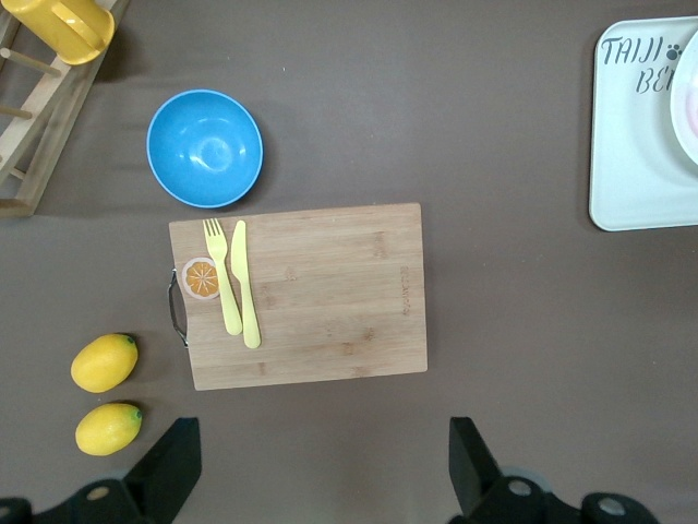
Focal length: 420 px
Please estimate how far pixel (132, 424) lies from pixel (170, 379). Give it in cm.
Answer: 7.2 cm.
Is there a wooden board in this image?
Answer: Yes.
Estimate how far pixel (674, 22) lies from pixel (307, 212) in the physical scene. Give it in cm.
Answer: 52.6 cm.
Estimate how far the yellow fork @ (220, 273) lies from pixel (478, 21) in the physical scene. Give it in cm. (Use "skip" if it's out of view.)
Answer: 46.0 cm.
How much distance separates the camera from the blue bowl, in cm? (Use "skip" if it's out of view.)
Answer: 53.5 cm.
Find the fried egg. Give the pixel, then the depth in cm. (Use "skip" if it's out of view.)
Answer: skip
